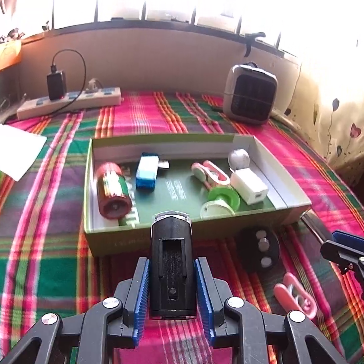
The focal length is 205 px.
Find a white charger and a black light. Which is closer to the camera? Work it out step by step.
White charger: at (249, 185), depth ≈ 22.3 cm
Black light: at (171, 244), depth ≈ 11.6 cm
Comparison: 11.6 < 22.3
Closer to the camera: black light
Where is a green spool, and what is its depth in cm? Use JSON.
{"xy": [219, 201], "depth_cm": 19.4}
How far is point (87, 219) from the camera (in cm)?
15.6
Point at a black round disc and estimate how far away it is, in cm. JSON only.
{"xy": [259, 250], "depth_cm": 17.1}
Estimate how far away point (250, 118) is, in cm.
41.0
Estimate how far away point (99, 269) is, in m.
0.161
